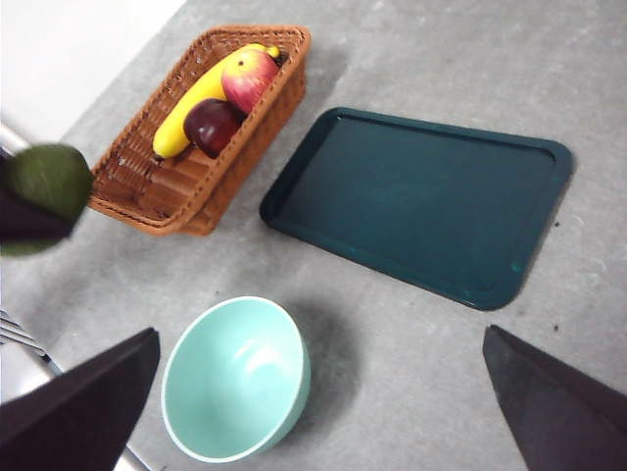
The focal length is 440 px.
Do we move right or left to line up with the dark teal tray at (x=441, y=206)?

right

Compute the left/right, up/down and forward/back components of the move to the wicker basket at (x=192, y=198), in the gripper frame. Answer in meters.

0.128 meters left, 0.053 meters down, 0.316 meters forward

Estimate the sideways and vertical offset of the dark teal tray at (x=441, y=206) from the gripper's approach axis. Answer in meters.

0.107 meters right, 0.048 meters down

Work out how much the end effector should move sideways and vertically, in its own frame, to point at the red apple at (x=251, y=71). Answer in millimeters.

78 millimeters left, 63 millimeters up

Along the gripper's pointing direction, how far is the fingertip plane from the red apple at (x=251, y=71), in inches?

16.6 inches

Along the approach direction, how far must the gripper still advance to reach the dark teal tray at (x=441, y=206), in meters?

0.273 meters

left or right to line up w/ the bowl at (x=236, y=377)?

left

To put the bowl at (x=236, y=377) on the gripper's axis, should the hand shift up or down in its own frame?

down

